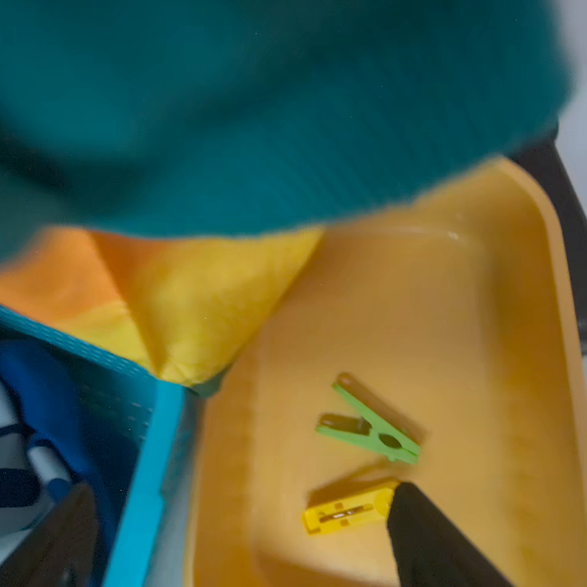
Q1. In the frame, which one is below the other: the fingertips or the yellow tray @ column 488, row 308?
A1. The fingertips appear below the yellow tray @ column 488, row 308 in the frame.

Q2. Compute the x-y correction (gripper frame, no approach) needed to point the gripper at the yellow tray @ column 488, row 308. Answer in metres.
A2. To line the gripper up with the yellow tray @ column 488, row 308 in its own frame, it should move 0.144 metres to the right and 0.028 metres down.

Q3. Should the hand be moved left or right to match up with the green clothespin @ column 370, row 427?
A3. The green clothespin @ column 370, row 427? right.

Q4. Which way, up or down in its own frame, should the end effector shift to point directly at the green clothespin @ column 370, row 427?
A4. In the gripper's own frame, the vertical direction toward the green clothespin @ column 370, row 427 is down.

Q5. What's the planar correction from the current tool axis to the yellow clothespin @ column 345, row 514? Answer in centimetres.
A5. You'd move 5.7 centimetres to the right and 11.7 centimetres down.

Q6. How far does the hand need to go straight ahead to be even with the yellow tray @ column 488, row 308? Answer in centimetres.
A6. Approx. 13.9 centimetres.

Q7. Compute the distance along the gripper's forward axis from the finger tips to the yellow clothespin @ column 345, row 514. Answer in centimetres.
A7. Still 7.9 centimetres.

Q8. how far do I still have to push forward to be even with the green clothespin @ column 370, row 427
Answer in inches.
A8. 4.3 inches more.

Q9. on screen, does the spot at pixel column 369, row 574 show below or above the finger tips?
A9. In the image, the spot at pixel column 369, row 574 is below the finger tips.

